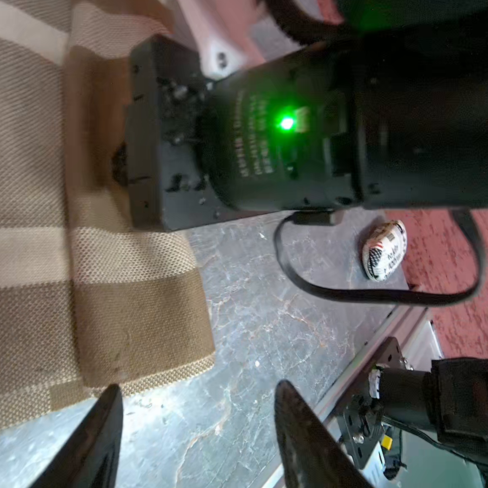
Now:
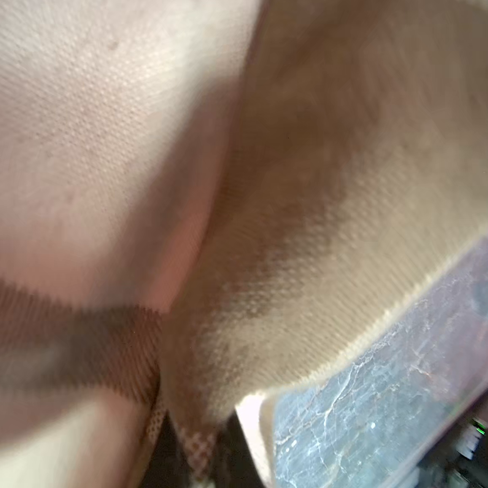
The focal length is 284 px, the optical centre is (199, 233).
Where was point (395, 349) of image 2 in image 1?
[253, 292]
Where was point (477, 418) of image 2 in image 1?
[378, 363]
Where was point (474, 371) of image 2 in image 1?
[358, 322]
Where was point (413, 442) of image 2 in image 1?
[315, 387]
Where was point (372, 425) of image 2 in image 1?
[256, 363]
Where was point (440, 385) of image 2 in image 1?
[323, 332]
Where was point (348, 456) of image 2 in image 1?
[238, 392]
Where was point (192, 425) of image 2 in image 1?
moved
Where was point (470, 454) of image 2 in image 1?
[377, 394]
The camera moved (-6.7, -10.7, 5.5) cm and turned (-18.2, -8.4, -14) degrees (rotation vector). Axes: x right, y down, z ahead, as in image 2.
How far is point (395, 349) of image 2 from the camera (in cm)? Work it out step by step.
Same point in image 1: (253, 292)
Lens distortion: small, but non-square pixels can throw off triangulation
Estimated depth ≈ 23.4 cm
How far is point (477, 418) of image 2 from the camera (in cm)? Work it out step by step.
Same point in image 1: (378, 363)
Lens distortion: small, but non-square pixels can throw off triangulation
Estimated depth ≈ 34.9 cm
